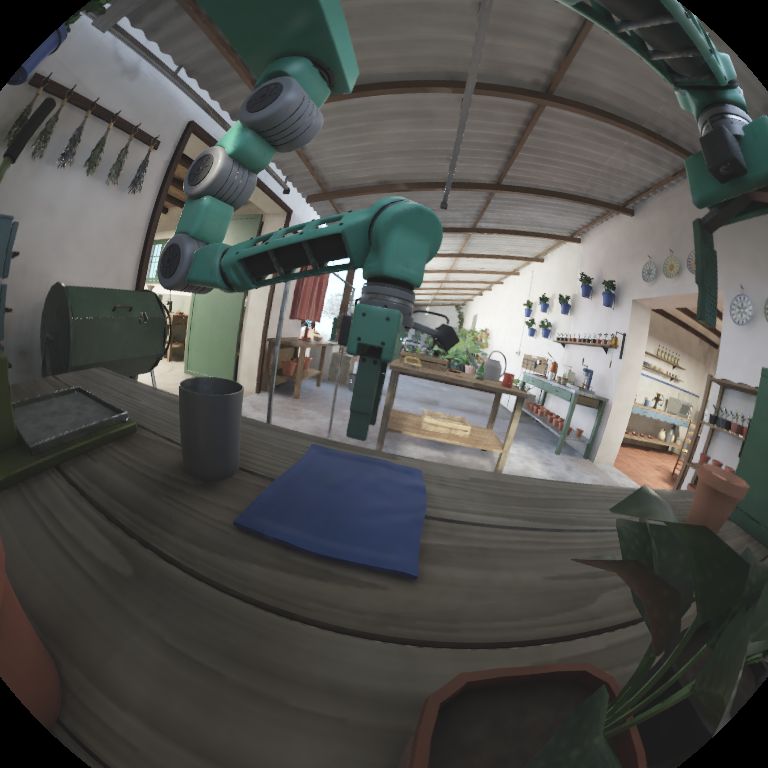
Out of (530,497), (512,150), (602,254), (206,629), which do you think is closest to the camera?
(206,629)

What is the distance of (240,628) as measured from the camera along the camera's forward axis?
115 mm

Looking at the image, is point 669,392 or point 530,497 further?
point 669,392

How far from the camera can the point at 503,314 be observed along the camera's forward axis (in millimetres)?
8518

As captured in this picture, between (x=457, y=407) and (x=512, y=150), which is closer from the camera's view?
(x=512, y=150)

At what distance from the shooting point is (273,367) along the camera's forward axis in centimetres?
103.4

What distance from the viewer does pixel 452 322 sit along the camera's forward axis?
16.51 metres

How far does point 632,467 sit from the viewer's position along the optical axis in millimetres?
3031

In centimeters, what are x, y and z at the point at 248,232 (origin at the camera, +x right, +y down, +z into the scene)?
(-172.5, -192.9, 308.3)

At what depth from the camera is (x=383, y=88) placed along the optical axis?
1.20 m

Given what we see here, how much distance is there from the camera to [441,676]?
106mm

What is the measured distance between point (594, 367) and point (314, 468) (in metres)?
4.44

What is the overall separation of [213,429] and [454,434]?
2.48 metres

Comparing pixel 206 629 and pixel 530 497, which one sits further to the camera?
pixel 530 497

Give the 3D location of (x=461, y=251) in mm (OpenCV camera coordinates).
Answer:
(1643, -2809, 5588)

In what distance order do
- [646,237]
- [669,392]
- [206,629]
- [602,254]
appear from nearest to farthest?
[206,629]
[646,237]
[602,254]
[669,392]

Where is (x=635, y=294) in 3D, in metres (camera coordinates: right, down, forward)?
(3.182, -1.132, 2.587)

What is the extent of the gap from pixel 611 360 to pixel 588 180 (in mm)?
2228

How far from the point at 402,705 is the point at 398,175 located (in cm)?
360.0

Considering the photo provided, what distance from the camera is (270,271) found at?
361 mm

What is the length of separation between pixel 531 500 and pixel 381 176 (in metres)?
3.42

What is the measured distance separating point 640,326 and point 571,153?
2315 mm

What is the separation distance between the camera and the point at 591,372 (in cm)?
325.5
